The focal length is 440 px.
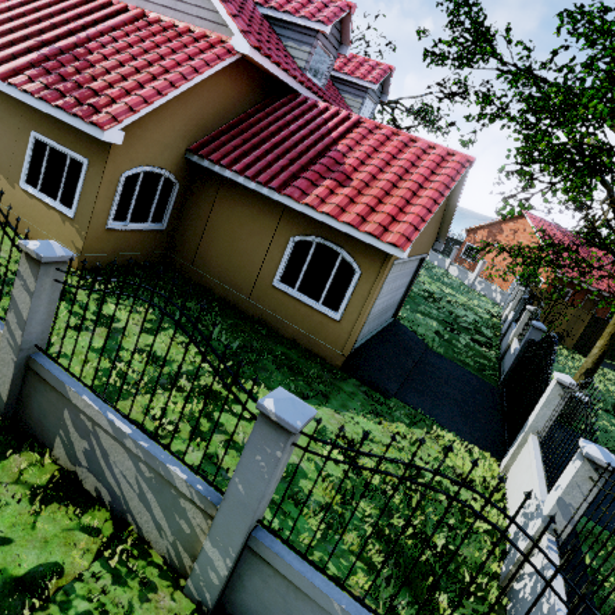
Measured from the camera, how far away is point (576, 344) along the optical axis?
27239mm

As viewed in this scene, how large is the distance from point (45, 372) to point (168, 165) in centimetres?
732

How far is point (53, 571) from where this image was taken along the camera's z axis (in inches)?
171

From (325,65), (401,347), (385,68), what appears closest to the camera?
(401,347)

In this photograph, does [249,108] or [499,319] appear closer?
[249,108]

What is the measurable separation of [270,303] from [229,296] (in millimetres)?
1244

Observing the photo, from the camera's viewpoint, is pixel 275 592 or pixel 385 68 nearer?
pixel 275 592

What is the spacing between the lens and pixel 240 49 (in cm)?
1066

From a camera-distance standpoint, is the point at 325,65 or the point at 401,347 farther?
the point at 325,65

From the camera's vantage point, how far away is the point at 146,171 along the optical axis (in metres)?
10.6

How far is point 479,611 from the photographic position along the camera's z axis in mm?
6198

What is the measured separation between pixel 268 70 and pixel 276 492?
34.5ft

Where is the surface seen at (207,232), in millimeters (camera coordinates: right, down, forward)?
(-2753, -2094, 12060)

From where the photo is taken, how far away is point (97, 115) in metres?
8.79

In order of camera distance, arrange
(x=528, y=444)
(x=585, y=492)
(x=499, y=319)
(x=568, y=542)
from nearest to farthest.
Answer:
1. (x=585, y=492)
2. (x=568, y=542)
3. (x=528, y=444)
4. (x=499, y=319)

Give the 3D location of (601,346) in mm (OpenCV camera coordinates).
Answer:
(10593, 1340, 16362)

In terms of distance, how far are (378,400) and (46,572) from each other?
23.7 ft

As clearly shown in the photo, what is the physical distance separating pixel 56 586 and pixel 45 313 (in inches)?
112

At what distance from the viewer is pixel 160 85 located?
9496 millimetres

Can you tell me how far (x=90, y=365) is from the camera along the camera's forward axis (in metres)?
7.29

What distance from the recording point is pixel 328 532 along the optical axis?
20.4 ft

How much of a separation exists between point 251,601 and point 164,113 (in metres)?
9.72

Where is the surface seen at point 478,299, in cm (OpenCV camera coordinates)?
(1156, -66, 3039)
